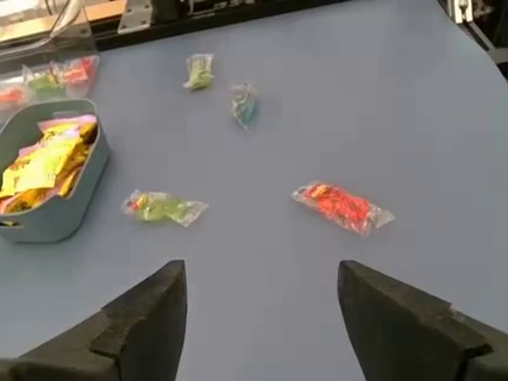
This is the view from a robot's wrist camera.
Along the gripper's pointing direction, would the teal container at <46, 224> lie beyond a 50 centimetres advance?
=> no
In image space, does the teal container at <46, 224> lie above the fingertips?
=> yes
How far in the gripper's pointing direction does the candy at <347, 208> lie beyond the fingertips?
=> about 210 millimetres
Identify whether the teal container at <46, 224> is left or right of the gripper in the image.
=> left
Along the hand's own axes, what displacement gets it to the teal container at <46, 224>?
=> 174 millimetres left / 68 millimetres down / 227 millimetres forward
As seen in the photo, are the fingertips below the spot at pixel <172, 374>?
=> no
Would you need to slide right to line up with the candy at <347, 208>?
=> yes
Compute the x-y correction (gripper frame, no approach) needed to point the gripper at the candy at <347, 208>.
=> 89 millimetres right / 47 millimetres down
